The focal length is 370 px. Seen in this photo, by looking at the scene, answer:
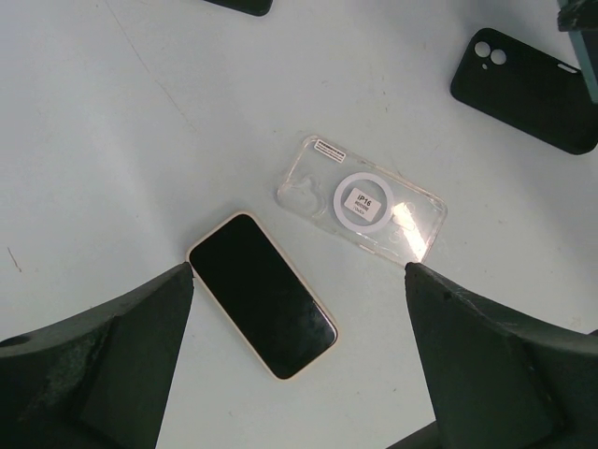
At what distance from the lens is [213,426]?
332mm

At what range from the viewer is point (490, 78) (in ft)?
1.160

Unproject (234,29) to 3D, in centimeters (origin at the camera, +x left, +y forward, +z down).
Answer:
(6.5, 35.2, -19.2)

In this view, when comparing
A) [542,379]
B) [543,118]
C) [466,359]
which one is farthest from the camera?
[543,118]

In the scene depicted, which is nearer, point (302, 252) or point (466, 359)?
point (466, 359)

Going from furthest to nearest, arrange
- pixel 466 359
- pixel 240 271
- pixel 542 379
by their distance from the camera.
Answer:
pixel 240 271 > pixel 466 359 > pixel 542 379

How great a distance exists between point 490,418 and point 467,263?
290 mm

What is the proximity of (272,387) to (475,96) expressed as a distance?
33.8cm

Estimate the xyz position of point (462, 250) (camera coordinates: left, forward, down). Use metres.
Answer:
(-0.154, 0.349, 0.022)

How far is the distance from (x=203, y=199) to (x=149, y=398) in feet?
0.827

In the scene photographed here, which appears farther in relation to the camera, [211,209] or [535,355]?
[211,209]

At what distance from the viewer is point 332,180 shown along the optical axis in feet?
1.136

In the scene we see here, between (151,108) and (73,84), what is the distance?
7.8cm

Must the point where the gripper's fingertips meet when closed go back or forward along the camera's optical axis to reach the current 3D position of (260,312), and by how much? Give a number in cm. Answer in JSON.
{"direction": "forward", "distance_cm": 17.8}

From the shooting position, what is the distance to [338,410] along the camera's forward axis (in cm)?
33.7

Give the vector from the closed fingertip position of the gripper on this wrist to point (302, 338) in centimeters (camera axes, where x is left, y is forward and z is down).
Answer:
(-0.2, 17.8, 8.2)

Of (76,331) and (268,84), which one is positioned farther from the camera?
(268,84)

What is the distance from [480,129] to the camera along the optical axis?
356mm

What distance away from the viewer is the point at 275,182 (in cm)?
34.5

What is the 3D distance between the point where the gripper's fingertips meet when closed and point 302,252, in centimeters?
19.3

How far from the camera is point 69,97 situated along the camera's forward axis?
1.122 ft

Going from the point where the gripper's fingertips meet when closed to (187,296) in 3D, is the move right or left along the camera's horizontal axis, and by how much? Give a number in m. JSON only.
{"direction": "left", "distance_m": 0.043}

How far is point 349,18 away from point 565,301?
1.140 ft

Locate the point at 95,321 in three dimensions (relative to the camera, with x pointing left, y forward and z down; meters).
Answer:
(0.050, 0.088, 0.023)

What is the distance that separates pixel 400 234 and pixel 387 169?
0.206 feet

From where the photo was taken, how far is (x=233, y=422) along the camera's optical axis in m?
0.333

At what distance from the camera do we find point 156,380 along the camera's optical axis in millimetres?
112
